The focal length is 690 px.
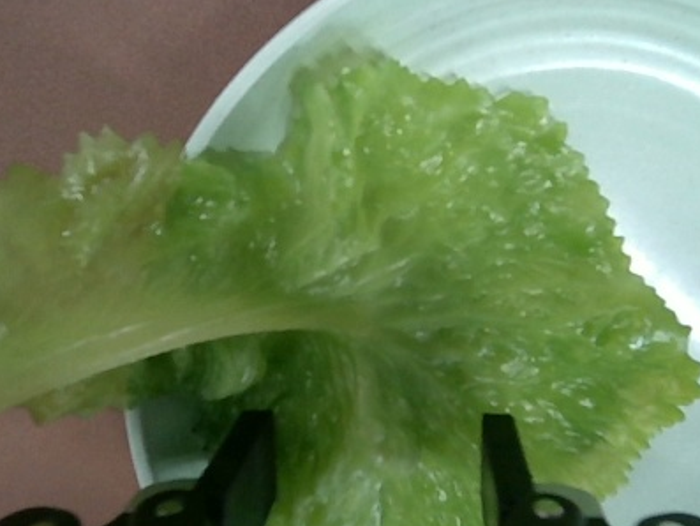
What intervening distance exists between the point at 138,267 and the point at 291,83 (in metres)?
0.04

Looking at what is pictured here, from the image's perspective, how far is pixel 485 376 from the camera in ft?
0.47

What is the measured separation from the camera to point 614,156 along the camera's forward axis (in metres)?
0.15

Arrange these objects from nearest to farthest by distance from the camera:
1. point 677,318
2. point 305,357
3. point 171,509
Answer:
point 171,509
point 305,357
point 677,318

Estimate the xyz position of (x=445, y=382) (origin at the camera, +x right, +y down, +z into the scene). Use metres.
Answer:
(0.020, 0.025, 0.143)

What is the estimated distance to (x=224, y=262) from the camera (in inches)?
5.07

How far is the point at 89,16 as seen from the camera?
0.15 metres

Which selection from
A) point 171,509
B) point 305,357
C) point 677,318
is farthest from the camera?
point 677,318

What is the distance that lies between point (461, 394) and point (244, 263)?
0.05 metres

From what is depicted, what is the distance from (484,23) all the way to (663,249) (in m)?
0.07

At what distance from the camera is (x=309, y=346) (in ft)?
0.47

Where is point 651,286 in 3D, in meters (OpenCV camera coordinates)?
(0.068, 0.005, 0.149)

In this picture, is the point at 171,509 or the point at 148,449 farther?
the point at 148,449

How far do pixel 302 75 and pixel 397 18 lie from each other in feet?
0.07

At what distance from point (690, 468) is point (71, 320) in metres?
0.15

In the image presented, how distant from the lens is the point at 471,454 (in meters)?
0.15

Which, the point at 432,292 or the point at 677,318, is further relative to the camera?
the point at 677,318

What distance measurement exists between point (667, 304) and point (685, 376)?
0.066 feet

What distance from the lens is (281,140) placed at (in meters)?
0.14

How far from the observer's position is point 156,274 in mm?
123

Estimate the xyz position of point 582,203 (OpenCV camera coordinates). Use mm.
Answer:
(52, -13, 148)

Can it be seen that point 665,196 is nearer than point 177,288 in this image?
No

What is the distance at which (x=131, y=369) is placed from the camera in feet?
0.44
